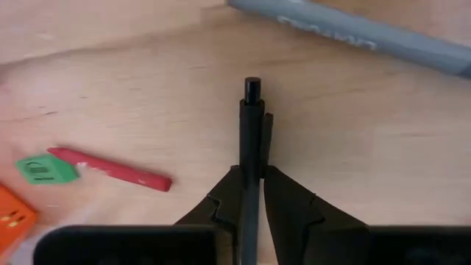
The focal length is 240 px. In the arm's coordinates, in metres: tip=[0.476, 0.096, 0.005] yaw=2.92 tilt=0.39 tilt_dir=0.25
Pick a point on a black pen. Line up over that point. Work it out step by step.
Black pen: at (251, 140)
Where the gripper would land: (256, 174)
Error right in the picture ≈ -0.003 m
Error up in the picture ≈ 0.019 m
Picture right, in the arm's axes = (cos(yaw), sin(yaw)) = (cos(2.92), sin(2.92)) = (-0.976, 0.220)
Picture up, in the arm's axes = (-sin(yaw), cos(yaw)) = (-0.220, -0.976)
Move = error right × picture right + error up × picture up = -0.003 × (-0.976, 0.220) + 0.019 × (-0.220, -0.976) = (-0.001, -0.019) m
Target = tip + move = (0.476, 0.096) + (-0.001, -0.019) = (0.475, 0.077) m
Distance to move = √((-0.001)² + (-0.019)²) = 0.019 m
Already lined up (within 0.02 m)? 0.019 < 0.02, so yes
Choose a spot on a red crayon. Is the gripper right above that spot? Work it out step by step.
Red crayon: at (110, 168)
Where the gripper would land: (256, 174)
Error right in the picture ≈ -0.089 m
Error up in the picture ≈ -0.020 m, after correcting for the viewing angle (in raw pixels, the point is above the landing spot)
Picture right, in the arm's axes = (cos(yaw), sin(yaw)) = (cos(2.92), sin(2.92)) = (-0.976, 0.220)
Picture up, in the arm's axes = (-sin(yaw), cos(yaw)) = (-0.220, -0.976)
Move = error right × picture right + error up × picture up = -0.089 × (-0.976, 0.220) + (-0.020) × (-0.220, -0.976) = (0.091, 0.000) m
Target = tip + move = (0.476, 0.096) + (0.091, 0.000) = (0.567, 0.096) m
Distance to move = √(0.091² + 0.000²) = 0.091 m
Lined up (within 0.02 m)? 0.091 ≥ 0.02, so no
